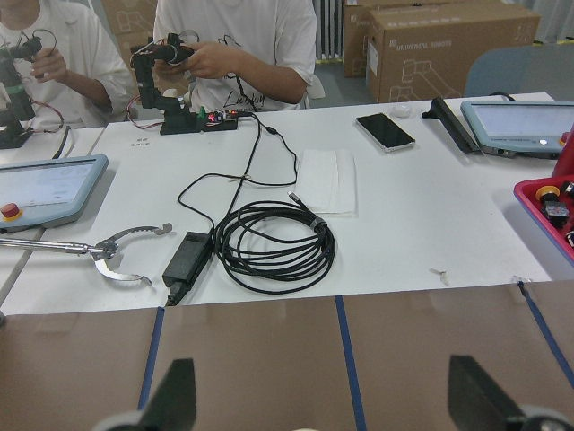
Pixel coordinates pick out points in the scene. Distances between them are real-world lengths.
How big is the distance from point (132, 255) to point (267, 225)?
24.7cm

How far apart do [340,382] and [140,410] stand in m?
0.223

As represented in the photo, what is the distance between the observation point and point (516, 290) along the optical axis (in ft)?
1.791

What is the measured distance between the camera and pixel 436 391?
0.455 meters

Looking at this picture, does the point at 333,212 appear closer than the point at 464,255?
No

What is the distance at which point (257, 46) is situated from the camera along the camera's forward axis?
50.71 inches

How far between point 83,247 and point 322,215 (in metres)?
0.431

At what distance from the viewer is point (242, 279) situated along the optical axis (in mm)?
685

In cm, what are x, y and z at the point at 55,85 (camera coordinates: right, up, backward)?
(-74.0, 41.1, -131.6)

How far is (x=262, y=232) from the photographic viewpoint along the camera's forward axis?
0.765 metres

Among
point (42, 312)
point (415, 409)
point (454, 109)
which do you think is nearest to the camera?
point (415, 409)

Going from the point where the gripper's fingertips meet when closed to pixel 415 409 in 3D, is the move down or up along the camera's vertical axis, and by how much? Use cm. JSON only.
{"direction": "down", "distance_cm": 14.9}

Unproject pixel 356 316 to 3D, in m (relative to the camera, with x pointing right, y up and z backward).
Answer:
(0.086, -0.129, -0.532)

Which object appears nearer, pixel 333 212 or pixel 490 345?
pixel 490 345

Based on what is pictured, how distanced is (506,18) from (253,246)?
2412mm

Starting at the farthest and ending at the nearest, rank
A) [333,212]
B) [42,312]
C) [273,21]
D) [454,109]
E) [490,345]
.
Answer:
[273,21] → [454,109] → [333,212] → [42,312] → [490,345]

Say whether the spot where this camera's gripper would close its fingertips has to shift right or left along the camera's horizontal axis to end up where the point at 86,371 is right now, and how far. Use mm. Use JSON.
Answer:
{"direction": "left", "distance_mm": 254}

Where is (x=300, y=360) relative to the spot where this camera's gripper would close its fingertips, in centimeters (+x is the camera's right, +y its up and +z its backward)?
(0.1, -11.3, -33.3)

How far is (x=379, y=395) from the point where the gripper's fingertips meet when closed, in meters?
0.338

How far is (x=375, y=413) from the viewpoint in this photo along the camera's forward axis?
441 millimetres

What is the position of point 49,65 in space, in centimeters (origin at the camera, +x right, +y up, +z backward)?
(-65.2, 41.0, -113.2)

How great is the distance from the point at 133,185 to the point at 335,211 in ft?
1.461

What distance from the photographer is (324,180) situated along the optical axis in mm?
874

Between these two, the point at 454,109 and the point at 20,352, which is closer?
the point at 20,352

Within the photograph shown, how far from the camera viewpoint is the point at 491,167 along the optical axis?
0.878 metres

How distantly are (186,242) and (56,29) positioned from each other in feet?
3.345

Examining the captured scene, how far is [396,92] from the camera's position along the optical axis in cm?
260.5
